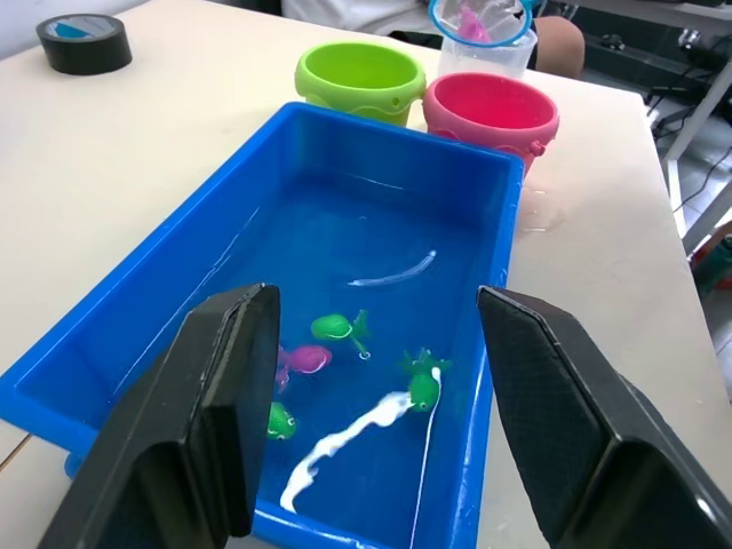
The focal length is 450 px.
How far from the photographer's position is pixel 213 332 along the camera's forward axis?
69 mm

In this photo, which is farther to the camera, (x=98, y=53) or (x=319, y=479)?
(x=98, y=53)

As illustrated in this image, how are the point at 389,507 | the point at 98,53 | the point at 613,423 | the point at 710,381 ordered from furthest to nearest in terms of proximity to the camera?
the point at 98,53 → the point at 710,381 → the point at 389,507 → the point at 613,423

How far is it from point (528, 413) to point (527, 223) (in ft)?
1.125

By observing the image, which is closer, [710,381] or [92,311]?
[92,311]

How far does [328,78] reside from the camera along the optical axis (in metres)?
0.426

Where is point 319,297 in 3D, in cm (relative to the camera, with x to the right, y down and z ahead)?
(-2.8, 1.3, 28.0)

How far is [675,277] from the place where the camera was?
0.362 m

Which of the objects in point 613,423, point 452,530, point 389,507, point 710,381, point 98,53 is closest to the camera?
point 613,423

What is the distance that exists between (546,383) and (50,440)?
170 millimetres

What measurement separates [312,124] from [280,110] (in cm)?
2.6

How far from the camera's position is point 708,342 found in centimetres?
31.5

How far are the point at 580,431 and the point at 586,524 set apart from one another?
0.015 m

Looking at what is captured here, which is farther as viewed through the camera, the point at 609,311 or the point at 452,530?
the point at 609,311

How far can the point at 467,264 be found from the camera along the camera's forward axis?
329 mm

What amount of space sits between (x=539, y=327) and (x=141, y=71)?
61.1 centimetres

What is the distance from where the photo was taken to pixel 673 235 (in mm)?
402

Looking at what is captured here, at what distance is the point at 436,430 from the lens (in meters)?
0.221

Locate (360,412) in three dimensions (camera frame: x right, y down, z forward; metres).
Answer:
(-0.002, 0.069, 0.229)

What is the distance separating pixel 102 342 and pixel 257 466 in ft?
0.560

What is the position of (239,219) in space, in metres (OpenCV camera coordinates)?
(-0.087, -0.040, 0.310)

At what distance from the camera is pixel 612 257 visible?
1.216 feet

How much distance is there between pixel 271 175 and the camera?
1.119 feet
